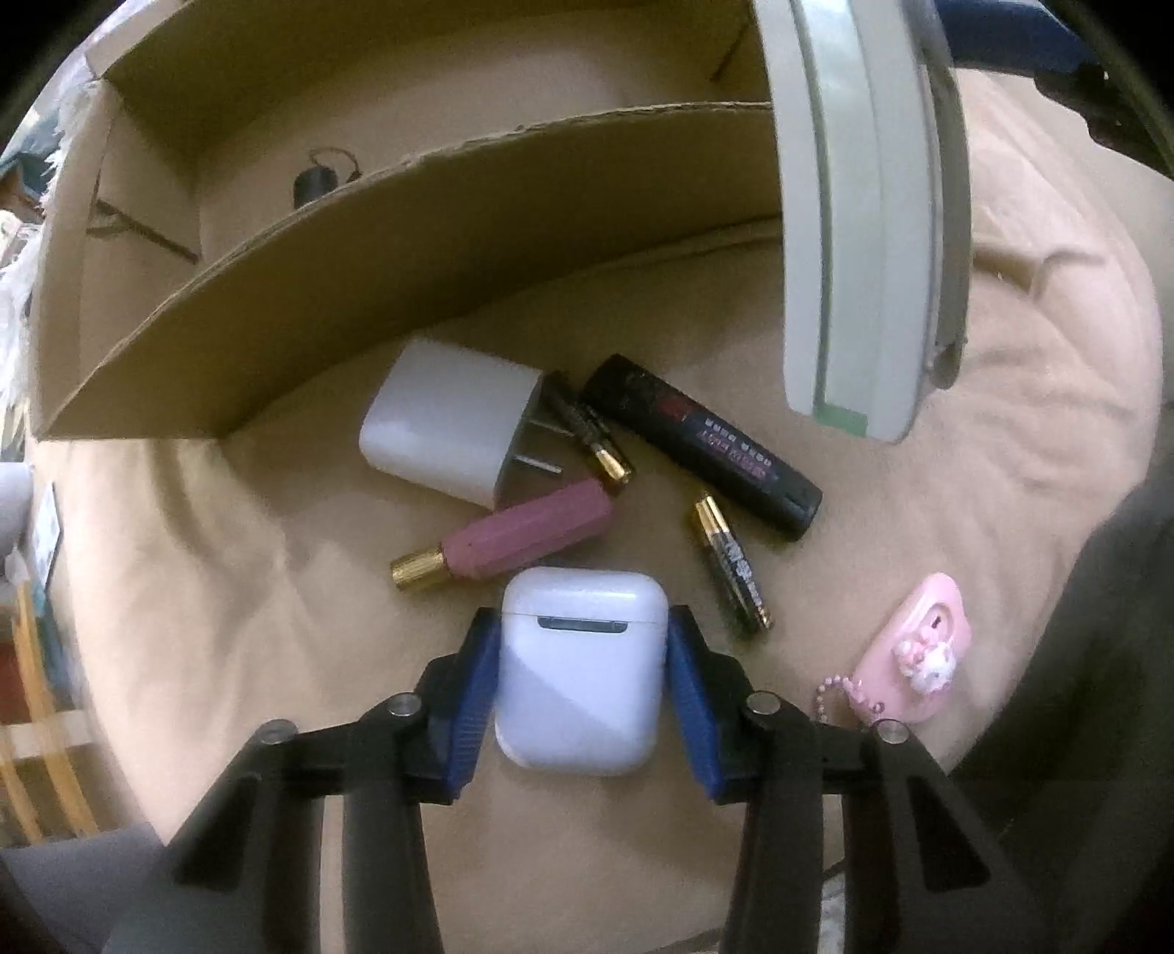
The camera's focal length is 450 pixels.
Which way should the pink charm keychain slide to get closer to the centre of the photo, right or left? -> left
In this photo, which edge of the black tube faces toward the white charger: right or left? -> left
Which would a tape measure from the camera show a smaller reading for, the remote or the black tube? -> the remote
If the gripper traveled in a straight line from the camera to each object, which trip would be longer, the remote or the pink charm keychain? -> the pink charm keychain
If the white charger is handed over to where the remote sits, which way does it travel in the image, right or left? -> right
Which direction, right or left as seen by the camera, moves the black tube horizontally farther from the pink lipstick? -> right
